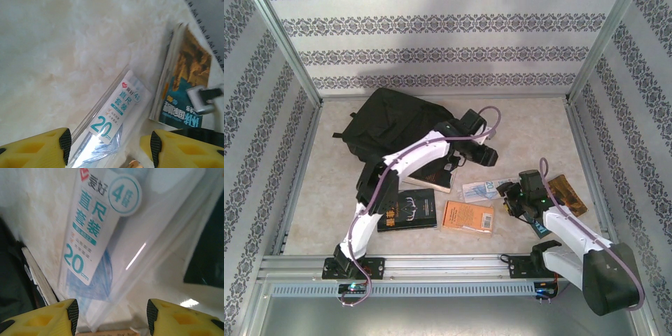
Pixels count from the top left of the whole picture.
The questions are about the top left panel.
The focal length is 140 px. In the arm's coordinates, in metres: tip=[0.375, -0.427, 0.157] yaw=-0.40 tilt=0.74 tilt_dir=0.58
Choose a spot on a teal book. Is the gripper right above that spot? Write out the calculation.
Teal book: pixel (182, 91)
Spot straight below the gripper: (71, 118)
Gap right in the picture ~ 0.237 m
Gap up in the picture ~ 0.053 m
Picture right, in the arm's axes = (cos(yaw), sin(yaw)) = (cos(-0.40), sin(-0.40)) = (0.921, -0.389)
Picture up, in the arm's axes = (-sin(yaw), cos(yaw)) = (0.389, 0.921)
Move = gap right * picture right + gap up * picture up = 0.237 * (0.921, -0.389) + 0.053 * (0.389, 0.921) = (0.239, -0.043) m
Target = tip + move = (0.375, -0.427) + (0.239, -0.043) = (0.614, -0.470) m
Distance to move = sqrt(0.239**2 + (-0.043)**2) = 0.243 m
Lined up (within 0.02 m)? 0.243 >= 0.02, so no
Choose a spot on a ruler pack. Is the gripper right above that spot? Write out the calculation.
Ruler pack: pixel (112, 119)
Spot straight below the gripper: (71, 118)
Gap right in the picture ~ 0.070 m
Gap up in the picture ~ -0.004 m
Picture right, in the arm's axes = (cos(yaw), sin(yaw)) = (cos(-0.40), sin(-0.40)) = (0.921, -0.389)
Picture up, in the arm's axes = (-sin(yaw), cos(yaw)) = (0.389, 0.921)
Move = gap right * picture right + gap up * picture up = 0.070 * (0.921, -0.389) + (-0.004) * (0.389, 0.921) = (0.063, -0.031) m
Target = tip + move = (0.375, -0.427) + (0.063, -0.031) = (0.438, -0.458) m
Distance to move = sqrt(0.063**2 + (-0.031)**2) = 0.070 m
Lined up (within 0.02 m)? 0.070 >= 0.02, so no
